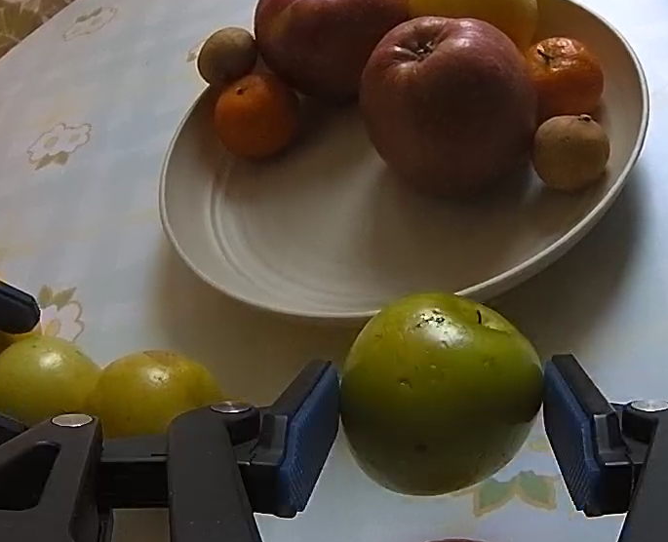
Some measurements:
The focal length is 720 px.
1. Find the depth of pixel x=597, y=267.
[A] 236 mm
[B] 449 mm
[A] 236 mm
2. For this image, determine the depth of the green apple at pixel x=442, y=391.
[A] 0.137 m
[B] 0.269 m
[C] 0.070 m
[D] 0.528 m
[A] 0.137 m
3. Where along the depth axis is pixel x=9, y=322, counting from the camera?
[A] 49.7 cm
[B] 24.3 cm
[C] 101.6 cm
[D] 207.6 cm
[B] 24.3 cm
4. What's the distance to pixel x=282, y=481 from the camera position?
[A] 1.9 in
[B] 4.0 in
[B] 4.0 in
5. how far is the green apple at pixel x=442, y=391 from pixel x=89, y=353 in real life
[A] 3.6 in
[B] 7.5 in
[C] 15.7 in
[B] 7.5 in
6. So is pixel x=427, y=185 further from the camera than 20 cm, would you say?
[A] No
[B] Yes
[B] Yes
